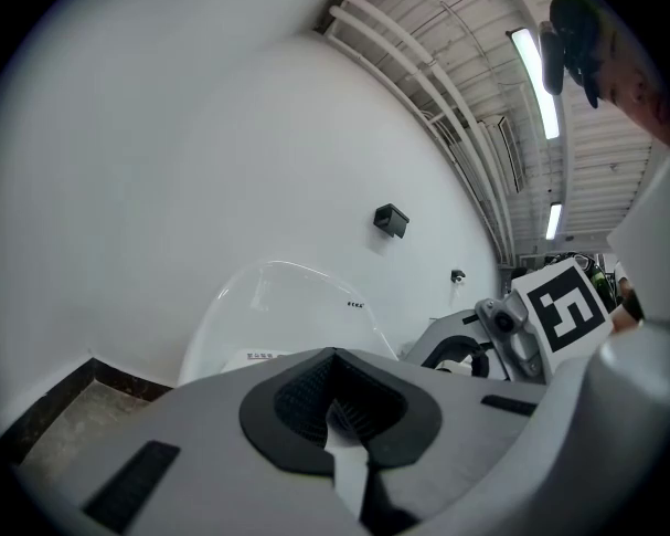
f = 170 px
Please report the distance between the lens and the spot at pixel (203, 191).
Somewhere near 46.3 cm.
Please tell me the depth of the spot at pixel (336, 159) as seen from the camera.
Close to 75.1 cm.
please estimate depth for the spot at pixel (254, 175)
55.6 cm, roughly.
Report the depth value at the spot at pixel (349, 302).
Looks like 41.0 cm.
I'd like to know which is nearer the camera: the spot at pixel (443, 164) or the spot at pixel (416, 276).
The spot at pixel (416, 276).
